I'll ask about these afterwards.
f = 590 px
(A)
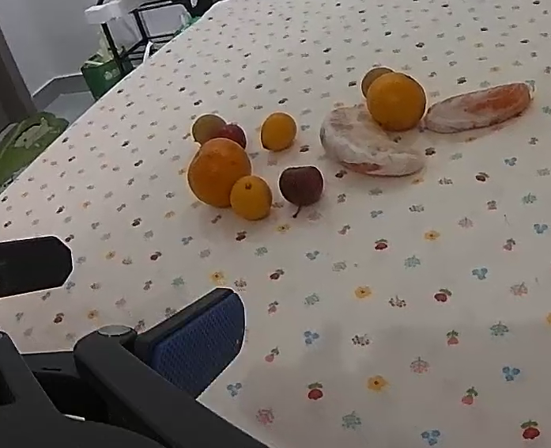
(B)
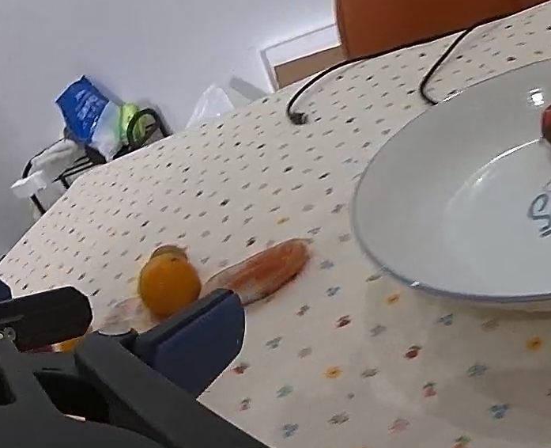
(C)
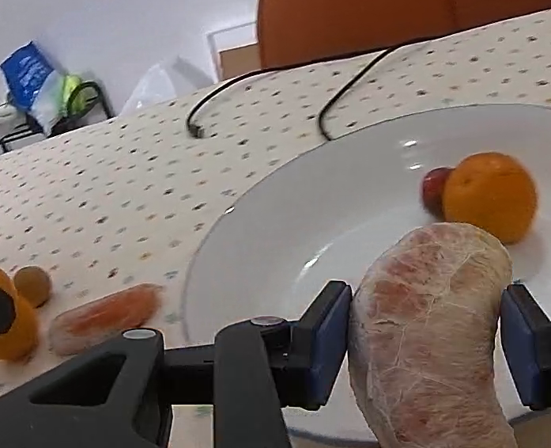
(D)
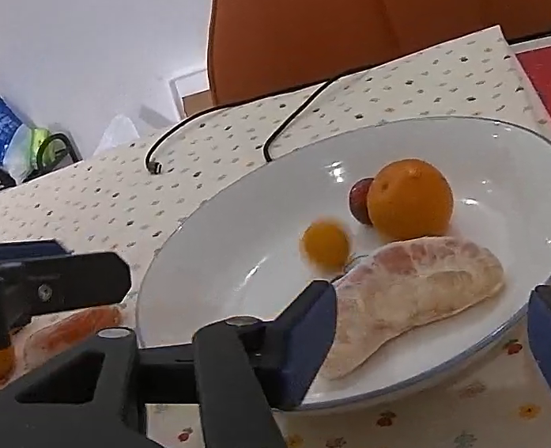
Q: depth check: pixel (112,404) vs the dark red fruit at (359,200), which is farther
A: dark red fruit at (359,200)
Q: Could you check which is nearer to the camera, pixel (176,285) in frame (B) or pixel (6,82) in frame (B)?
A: pixel (176,285) in frame (B)
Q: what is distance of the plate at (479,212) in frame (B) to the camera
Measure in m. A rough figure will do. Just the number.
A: 0.29
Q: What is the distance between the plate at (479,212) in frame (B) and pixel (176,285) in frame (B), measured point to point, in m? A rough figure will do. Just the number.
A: 0.18
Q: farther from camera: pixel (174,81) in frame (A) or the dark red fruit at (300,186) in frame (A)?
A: pixel (174,81) in frame (A)
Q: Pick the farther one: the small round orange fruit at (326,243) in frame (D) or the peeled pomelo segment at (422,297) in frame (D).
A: small round orange fruit
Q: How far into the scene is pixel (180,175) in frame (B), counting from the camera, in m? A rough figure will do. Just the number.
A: 0.57
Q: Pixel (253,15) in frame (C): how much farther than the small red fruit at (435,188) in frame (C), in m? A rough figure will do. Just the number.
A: 1.50
